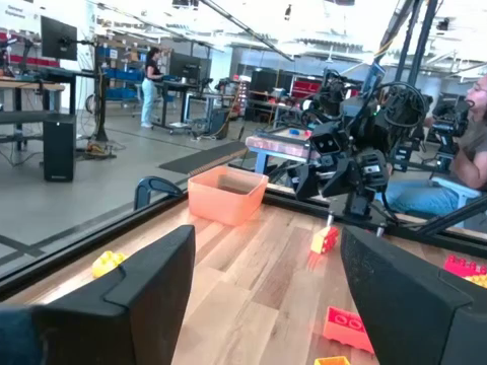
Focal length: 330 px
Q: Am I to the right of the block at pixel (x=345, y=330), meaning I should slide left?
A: Nope
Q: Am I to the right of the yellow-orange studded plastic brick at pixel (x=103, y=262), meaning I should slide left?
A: Yep
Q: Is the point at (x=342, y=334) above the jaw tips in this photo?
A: Nope
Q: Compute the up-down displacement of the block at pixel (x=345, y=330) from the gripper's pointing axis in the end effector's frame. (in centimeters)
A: down: 22.0
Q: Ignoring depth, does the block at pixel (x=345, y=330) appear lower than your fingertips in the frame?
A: Yep
